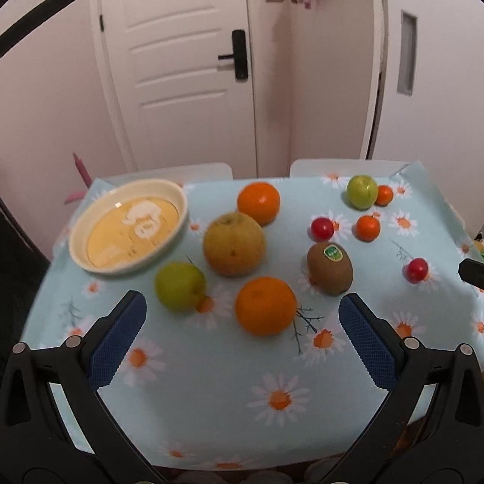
> Direction check: does moving the green apple at <180, 285> to the kiwi at <329, 263> mean going left or right in the image?
(a) right (b) left
a
> The kiwi at <329, 263> is staying where it is; to get the bowl at <168, 190> there, must it go farther from the camera or closer to it?
(a) farther (b) closer
b
> Is the round orange fruit at <265, 303> narrow enough to be grasped by fingers that can open only to 10 cm?
(a) No (b) Yes
b
> Is the round orange fruit at <265, 303> sitting left or right of the bowl at <168, 190> in the photo?
(a) right (b) left
a
> Along the camera's depth axis, is the round orange fruit at <265, 303> farther or closer than the bowl at <168, 190>?
(a) closer (b) farther
a
> If the robot picked up the bowl at <168, 190>, which way would it have to carry it in the image to reach the kiwi at <329, 263>, down or up?
(a) up (b) down
b
> Look at the bowl at <168, 190>. Is the green apple at <180, 285> farther from the camera than that, or closer?
(a) closer (b) farther
a
